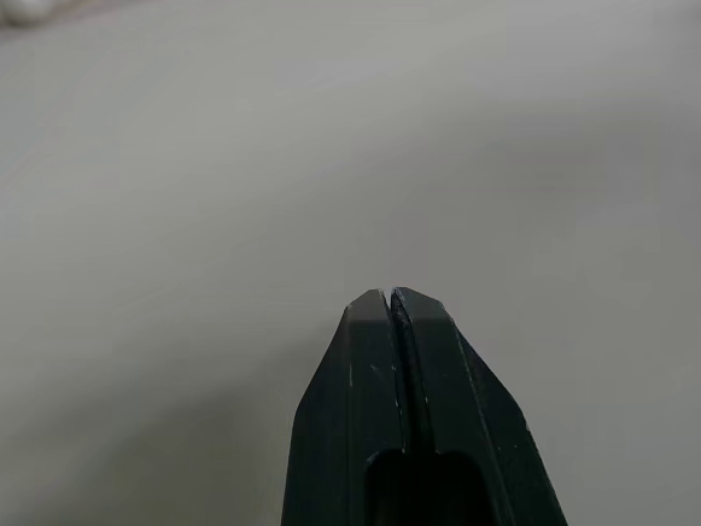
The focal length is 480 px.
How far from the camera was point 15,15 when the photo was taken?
1.132ft

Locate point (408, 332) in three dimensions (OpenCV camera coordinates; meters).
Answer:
(0.009, 0.011, 0.073)

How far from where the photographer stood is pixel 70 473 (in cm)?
9.5

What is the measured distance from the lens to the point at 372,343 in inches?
2.83

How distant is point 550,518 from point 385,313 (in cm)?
3.7

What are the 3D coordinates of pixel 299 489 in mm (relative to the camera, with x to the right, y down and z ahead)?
(-6, 27, 56)

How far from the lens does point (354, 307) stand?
8.1cm

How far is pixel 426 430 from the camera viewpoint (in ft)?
0.202

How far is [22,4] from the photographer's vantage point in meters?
0.339

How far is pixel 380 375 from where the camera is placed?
0.067 metres

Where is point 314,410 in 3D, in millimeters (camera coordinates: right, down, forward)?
(-5, 20, 64)

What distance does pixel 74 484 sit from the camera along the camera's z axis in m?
0.093

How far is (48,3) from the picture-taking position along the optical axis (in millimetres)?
351
